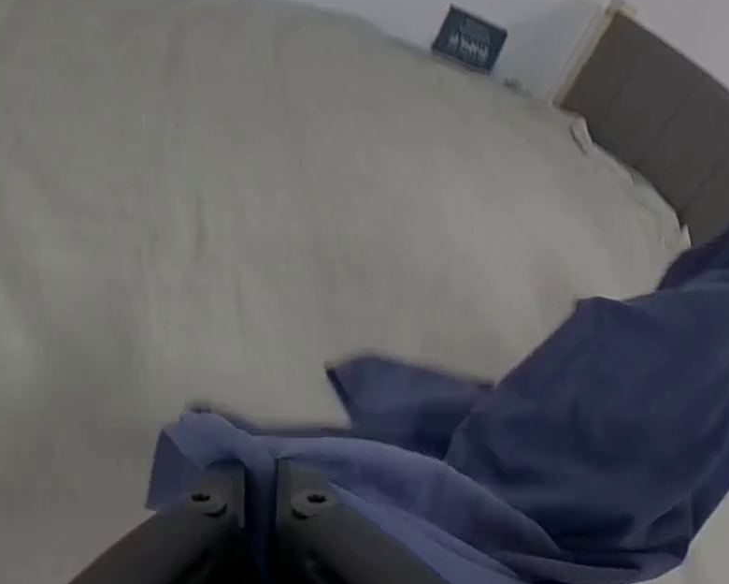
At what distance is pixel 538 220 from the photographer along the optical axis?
0.69 metres

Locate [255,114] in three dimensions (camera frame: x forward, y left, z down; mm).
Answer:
(548, 116, -194)

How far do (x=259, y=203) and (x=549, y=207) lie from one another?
1.503 ft

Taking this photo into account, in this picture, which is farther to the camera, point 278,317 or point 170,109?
point 170,109

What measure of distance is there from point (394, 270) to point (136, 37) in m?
0.43

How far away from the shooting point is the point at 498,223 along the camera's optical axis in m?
0.63

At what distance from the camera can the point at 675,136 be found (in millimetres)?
933

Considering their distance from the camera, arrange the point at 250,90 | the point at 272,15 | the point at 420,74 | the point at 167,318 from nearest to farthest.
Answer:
the point at 167,318 < the point at 250,90 < the point at 272,15 < the point at 420,74

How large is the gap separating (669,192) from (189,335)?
96.5 cm

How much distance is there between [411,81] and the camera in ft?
2.81

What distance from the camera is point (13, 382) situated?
0.808 feet

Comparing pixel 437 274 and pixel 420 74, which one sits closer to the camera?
pixel 437 274

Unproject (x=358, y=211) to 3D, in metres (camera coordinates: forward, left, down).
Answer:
(0.511, 0.005, -0.078)

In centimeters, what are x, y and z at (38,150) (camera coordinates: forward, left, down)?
(35.8, 25.9, -11.2)

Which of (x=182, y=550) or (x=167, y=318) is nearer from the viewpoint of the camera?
(x=182, y=550)

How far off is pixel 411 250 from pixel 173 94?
0.969 feet

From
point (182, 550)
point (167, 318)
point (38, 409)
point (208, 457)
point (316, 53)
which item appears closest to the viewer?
point (182, 550)

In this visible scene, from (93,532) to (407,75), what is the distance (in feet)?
2.79

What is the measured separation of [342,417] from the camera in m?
0.35

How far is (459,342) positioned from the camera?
0.46 meters

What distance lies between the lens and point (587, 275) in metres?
0.65

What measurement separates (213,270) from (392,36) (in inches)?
36.98

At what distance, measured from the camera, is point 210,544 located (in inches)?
3.14
